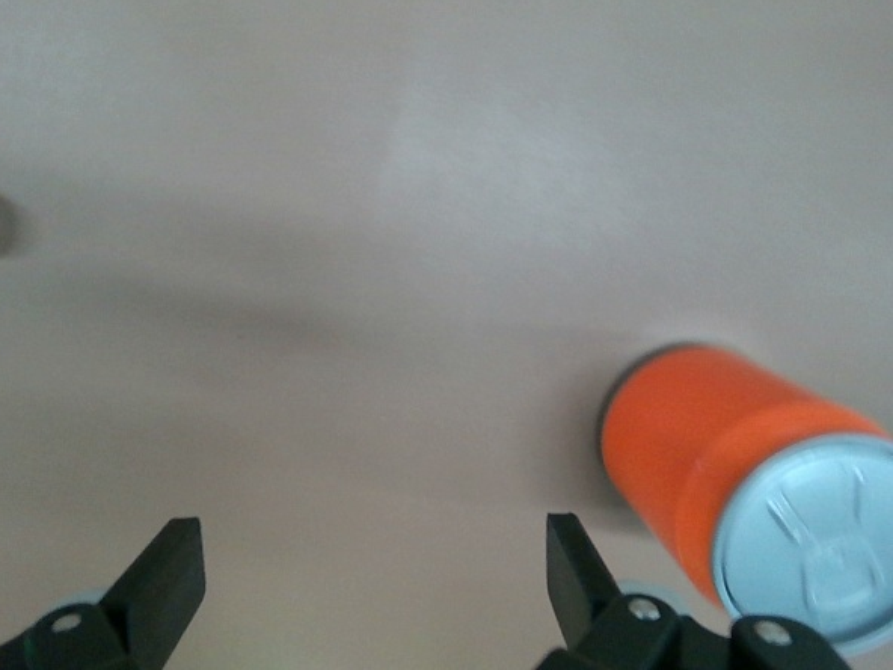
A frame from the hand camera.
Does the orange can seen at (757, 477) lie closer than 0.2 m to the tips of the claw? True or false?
False.

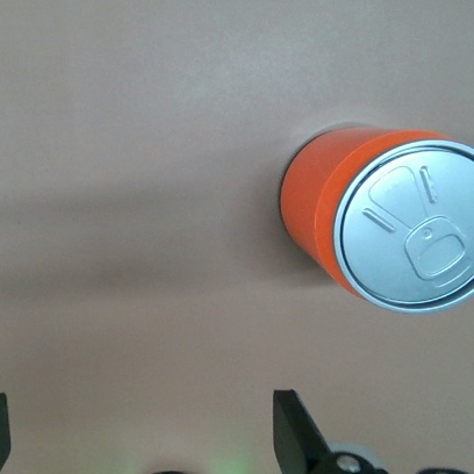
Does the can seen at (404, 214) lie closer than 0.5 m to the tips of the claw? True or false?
True.

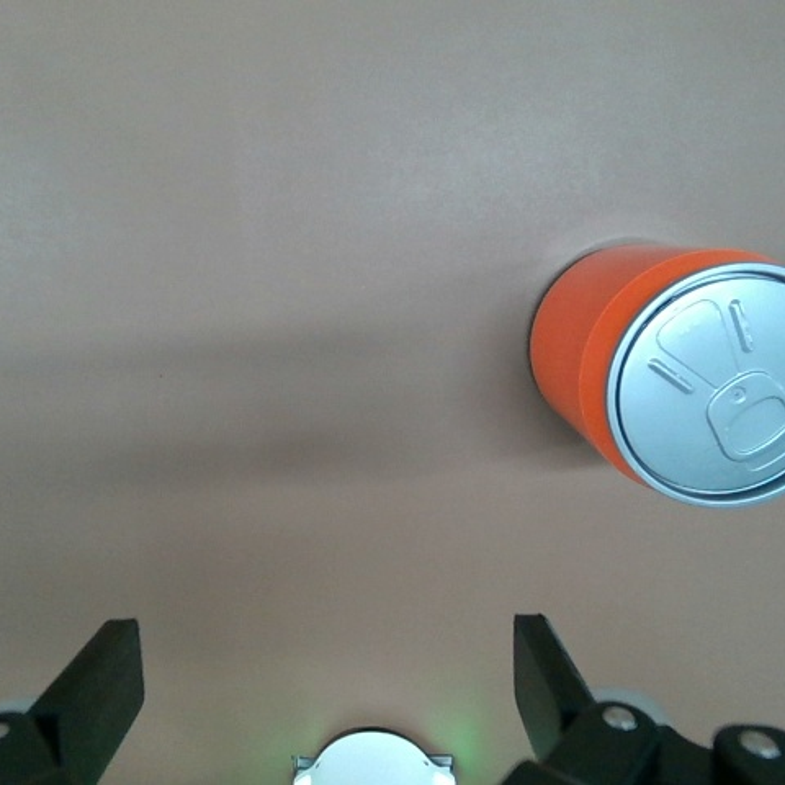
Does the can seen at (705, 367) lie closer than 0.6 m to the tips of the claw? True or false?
True.

